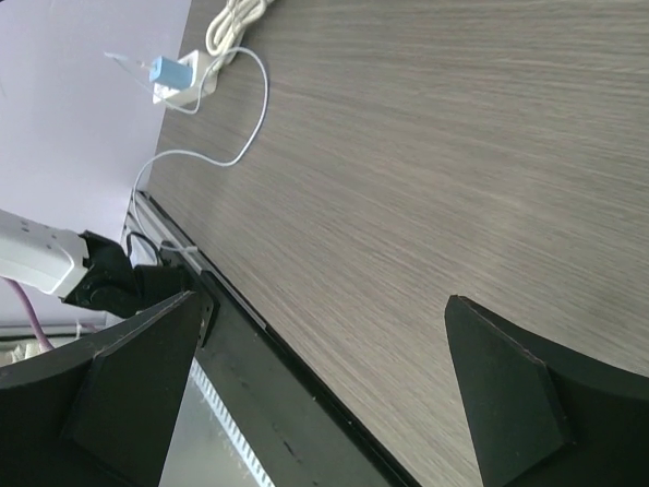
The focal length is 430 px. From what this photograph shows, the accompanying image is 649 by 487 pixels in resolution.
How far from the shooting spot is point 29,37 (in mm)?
620

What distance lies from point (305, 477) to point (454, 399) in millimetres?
177

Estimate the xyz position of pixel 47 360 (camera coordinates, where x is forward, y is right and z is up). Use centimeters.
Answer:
(8.5, -5.6, -2.4)

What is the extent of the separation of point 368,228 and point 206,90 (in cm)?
36.5

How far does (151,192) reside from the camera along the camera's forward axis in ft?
2.450

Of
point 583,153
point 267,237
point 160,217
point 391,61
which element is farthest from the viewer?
point 160,217

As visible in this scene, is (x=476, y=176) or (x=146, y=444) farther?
(x=476, y=176)

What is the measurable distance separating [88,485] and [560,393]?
9.1cm

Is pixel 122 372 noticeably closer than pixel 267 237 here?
Yes

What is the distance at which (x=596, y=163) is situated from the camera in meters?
0.228

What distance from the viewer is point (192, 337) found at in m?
0.141

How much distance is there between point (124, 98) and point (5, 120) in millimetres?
173

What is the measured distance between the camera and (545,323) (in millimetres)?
240

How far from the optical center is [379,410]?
0.325 meters

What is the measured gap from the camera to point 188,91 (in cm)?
58.7

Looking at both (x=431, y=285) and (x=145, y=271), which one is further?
(x=145, y=271)

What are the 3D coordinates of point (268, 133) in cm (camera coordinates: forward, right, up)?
(47.5, -6.1, 12.1)

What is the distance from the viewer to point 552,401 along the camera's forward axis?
0.076m

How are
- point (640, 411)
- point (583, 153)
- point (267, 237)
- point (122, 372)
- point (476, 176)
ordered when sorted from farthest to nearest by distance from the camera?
point (267, 237)
point (476, 176)
point (583, 153)
point (122, 372)
point (640, 411)

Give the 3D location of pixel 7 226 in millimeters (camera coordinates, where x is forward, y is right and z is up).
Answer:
(417, -311, 16)

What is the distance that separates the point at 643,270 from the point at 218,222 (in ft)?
1.481

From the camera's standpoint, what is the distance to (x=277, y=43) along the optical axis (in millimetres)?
477

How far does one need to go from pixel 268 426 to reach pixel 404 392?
0.178m
